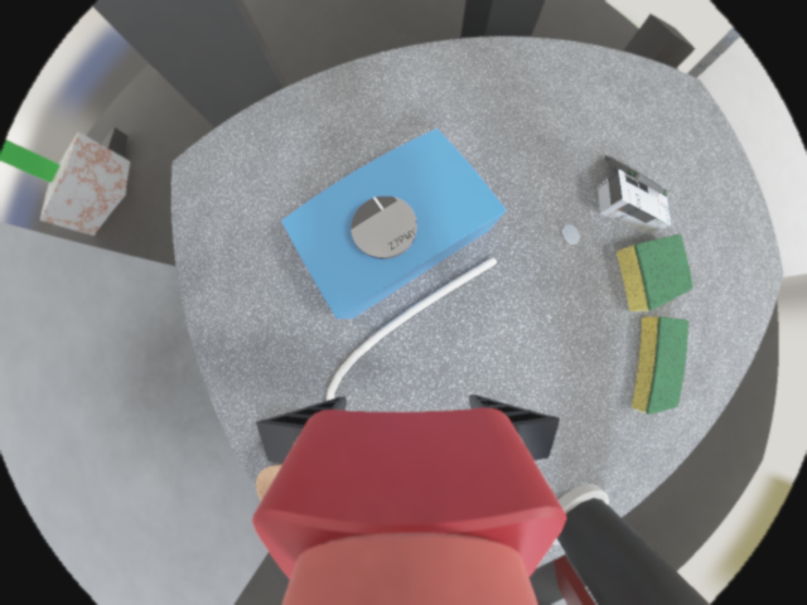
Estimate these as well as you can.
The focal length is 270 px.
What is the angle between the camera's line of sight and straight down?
4 deg

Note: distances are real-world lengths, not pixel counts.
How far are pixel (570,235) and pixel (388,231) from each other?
19.0 cm

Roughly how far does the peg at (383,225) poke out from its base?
0.8 cm

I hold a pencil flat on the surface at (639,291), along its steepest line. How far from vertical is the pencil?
1 deg

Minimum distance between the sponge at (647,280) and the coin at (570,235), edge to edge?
5.5 cm

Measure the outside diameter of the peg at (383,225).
4.6 cm

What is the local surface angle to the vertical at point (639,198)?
90 deg

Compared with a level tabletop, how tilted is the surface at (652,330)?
89 deg

